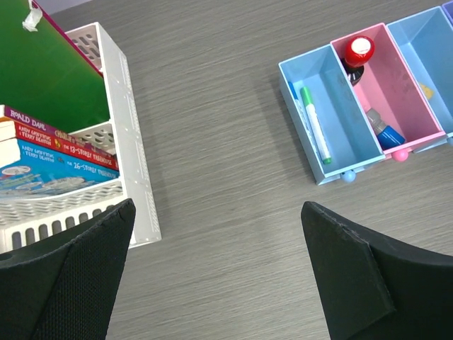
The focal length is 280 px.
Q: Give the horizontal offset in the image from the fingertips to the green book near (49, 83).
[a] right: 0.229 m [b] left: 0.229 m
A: b
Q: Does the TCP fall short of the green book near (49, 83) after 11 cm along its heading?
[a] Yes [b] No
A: a
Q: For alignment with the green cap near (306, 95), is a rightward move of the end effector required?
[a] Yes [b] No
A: a
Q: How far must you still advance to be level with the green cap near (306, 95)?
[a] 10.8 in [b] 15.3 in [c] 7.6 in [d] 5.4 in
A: a
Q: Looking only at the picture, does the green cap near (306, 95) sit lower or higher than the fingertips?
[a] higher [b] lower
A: a
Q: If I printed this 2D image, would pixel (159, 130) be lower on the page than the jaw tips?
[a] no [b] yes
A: a
